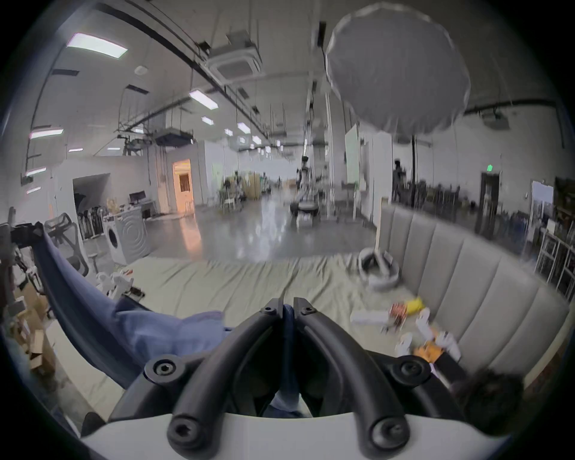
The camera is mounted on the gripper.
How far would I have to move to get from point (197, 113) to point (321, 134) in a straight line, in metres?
About 5.789 m, straight-line.

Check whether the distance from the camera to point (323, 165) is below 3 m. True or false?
false

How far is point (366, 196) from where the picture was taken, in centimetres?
367.8 cm.

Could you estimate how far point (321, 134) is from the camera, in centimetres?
I'd say 664.2 cm.

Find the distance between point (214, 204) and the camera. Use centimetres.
Looks like 689.0 cm.

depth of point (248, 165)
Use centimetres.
The camera is 744.2 cm from point (248, 165).

